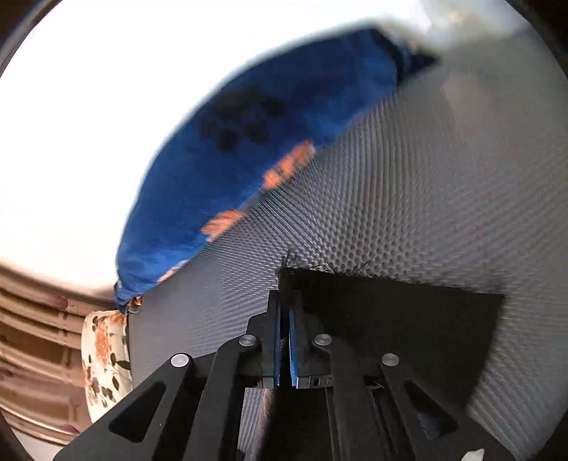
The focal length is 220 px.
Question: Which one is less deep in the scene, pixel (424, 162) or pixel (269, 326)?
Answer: pixel (269, 326)

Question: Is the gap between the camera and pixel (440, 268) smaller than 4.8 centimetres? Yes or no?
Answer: no

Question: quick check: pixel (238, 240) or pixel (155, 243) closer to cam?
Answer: pixel (238, 240)

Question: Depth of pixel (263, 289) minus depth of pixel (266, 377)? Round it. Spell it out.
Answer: thirteen centimetres

